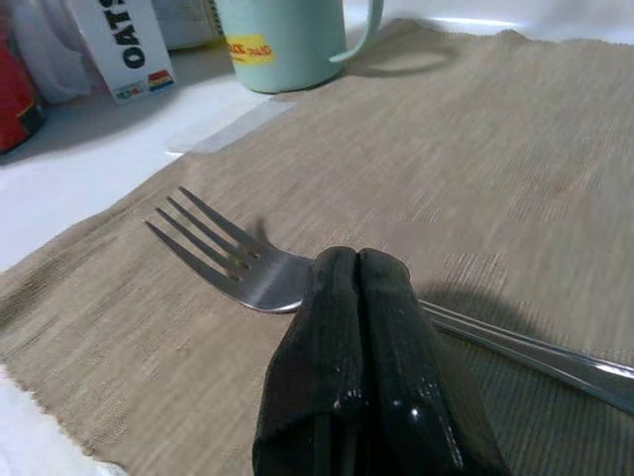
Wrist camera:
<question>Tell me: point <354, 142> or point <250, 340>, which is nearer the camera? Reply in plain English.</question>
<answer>Weighing point <354, 142> against point <250, 340> for camera distance, the nearer is point <250, 340>.</answer>
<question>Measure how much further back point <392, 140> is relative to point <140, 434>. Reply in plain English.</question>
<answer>The depth offset of point <392, 140> relative to point <140, 434> is 9.4cm.</answer>
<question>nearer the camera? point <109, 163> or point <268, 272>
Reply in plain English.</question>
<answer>Of point <268, 272> and point <109, 163>, the one nearer the lens is point <268, 272>.</answer>
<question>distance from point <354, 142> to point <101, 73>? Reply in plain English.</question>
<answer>Point <101, 73> lies at a distance from point <354, 142> of about 18.4cm.</answer>
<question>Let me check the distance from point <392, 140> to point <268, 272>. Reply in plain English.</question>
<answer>Taking depth into account, point <392, 140> and point <268, 272> are 10.3cm apart.</answer>
